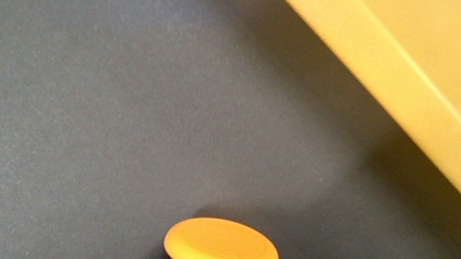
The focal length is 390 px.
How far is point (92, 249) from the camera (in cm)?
14.9
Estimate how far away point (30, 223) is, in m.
0.146
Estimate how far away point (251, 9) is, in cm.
13.4
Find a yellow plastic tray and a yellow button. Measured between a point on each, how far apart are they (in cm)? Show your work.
Yellow plastic tray: at (429, 21), depth ≈ 13.6 cm
Yellow button: at (224, 252), depth ≈ 12.8 cm
Difference in the image plane ≈ 10.8 cm
Depth difference = 13.6 − 12.8 = 0.8 cm
Total distance = √(difference in the image plane² + depth difference²) = √(10.8² + 0.8²) = 10.8 cm
